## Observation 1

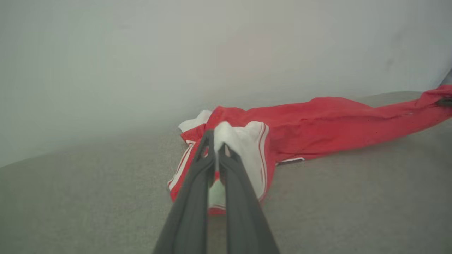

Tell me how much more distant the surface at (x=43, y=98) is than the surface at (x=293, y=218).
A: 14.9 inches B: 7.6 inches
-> B: 7.6 inches
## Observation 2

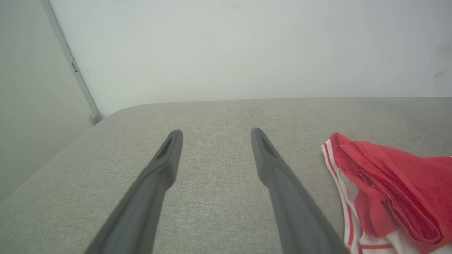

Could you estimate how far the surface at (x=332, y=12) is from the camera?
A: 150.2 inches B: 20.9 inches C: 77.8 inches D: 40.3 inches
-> B: 20.9 inches
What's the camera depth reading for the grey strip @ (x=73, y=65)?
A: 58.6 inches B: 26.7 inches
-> B: 26.7 inches
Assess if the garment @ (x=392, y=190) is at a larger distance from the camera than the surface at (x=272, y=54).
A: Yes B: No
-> B: No
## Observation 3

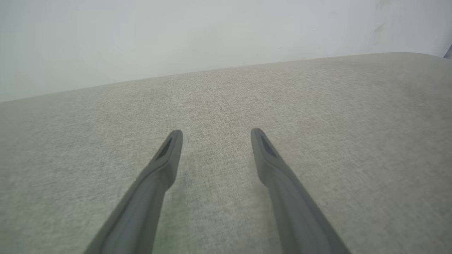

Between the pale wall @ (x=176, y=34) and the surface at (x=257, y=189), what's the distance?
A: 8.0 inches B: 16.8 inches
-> B: 16.8 inches
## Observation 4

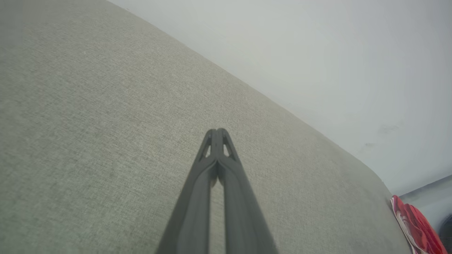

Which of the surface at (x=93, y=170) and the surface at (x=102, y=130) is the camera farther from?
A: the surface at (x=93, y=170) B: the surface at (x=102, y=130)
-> B: the surface at (x=102, y=130)
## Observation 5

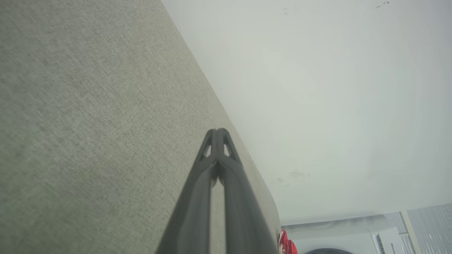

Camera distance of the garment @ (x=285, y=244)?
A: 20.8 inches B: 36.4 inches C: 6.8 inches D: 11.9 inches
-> A: 20.8 inches
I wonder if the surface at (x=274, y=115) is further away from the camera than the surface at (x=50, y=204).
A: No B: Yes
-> B: Yes
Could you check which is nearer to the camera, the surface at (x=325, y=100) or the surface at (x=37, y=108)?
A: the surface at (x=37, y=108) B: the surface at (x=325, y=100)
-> A: the surface at (x=37, y=108)
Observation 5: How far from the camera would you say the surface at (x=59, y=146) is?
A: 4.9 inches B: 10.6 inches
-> A: 4.9 inches
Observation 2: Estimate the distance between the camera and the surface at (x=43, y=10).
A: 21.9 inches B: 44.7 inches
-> A: 21.9 inches
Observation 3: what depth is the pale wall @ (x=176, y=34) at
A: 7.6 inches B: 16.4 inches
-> B: 16.4 inches
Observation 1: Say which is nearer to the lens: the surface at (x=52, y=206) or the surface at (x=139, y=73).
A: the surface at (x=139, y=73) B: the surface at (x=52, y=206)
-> B: the surface at (x=52, y=206)
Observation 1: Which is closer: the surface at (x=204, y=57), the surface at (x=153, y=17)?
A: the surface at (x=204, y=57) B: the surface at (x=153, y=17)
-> B: the surface at (x=153, y=17)
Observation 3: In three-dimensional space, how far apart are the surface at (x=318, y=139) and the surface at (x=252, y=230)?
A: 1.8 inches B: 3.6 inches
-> B: 3.6 inches
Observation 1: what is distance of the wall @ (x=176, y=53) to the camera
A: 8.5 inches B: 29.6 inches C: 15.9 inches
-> C: 15.9 inches
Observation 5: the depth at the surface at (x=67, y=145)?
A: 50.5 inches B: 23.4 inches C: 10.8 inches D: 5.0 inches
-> D: 5.0 inches
